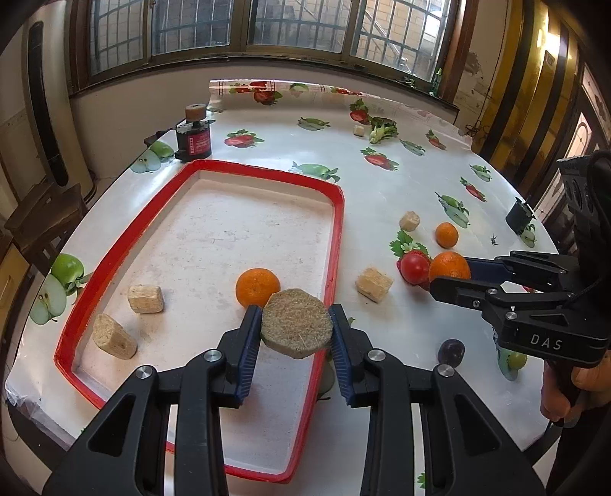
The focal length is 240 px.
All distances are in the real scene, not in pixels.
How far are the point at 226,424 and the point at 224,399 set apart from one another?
0.105m

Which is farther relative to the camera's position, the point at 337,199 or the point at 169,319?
the point at 337,199

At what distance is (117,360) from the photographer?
5.49 inches

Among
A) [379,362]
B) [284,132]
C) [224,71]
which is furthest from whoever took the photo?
[224,71]

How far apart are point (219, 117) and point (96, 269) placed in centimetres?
46.6

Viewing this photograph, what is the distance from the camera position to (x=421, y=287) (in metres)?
0.231

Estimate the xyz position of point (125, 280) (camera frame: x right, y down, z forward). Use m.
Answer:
(-0.167, 0.030, 0.190)

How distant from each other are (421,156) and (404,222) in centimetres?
32.8

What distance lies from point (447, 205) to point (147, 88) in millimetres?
1680

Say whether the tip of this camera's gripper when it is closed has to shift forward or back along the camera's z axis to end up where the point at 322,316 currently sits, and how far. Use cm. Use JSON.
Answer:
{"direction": "back", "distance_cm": 2.4}

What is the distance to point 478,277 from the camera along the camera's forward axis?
148 millimetres

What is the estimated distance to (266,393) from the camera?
0.489 ft

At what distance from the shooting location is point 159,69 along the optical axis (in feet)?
3.084

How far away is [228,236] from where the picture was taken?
24.2cm

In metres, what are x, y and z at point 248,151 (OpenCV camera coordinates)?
(-0.078, -0.170, 0.377)

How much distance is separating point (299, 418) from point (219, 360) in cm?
11.2

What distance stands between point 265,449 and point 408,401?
0.428 ft

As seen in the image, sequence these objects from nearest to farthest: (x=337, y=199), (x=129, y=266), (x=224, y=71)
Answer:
1. (x=129, y=266)
2. (x=337, y=199)
3. (x=224, y=71)

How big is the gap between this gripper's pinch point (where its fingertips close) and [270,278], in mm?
55

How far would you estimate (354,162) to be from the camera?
1.290 ft

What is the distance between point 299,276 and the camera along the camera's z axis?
222 millimetres

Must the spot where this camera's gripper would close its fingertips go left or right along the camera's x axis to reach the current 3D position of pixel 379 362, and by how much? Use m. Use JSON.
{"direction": "right", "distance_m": 0.029}

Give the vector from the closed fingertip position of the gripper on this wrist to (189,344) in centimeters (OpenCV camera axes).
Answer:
(-8.2, 4.0, 3.4)

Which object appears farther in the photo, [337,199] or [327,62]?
[327,62]

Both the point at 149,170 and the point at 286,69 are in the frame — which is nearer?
the point at 149,170

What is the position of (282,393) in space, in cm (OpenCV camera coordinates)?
(-0.8, 10.6, 15.1)

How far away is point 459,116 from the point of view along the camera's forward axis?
3.498 feet
